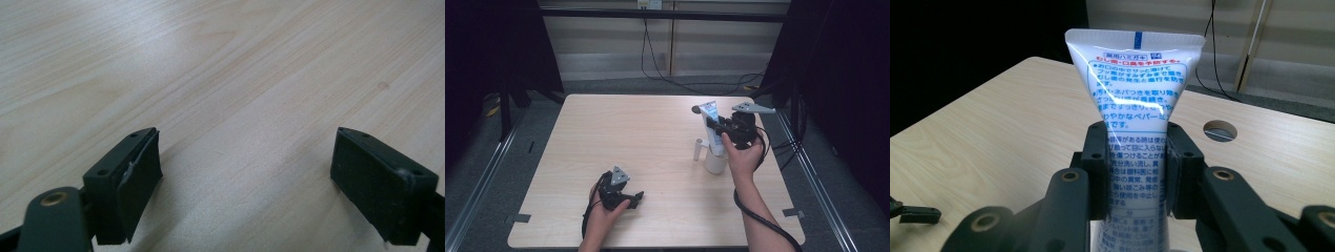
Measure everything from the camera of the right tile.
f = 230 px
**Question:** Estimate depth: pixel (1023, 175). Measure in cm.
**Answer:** 34.3 centimeters

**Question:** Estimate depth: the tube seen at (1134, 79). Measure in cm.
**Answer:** 9.4 centimeters

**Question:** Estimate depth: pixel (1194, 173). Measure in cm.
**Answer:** 7.6 centimeters

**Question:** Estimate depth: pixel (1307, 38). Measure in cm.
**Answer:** 108.4 centimeters

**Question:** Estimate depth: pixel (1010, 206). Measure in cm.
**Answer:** 30.6 centimeters

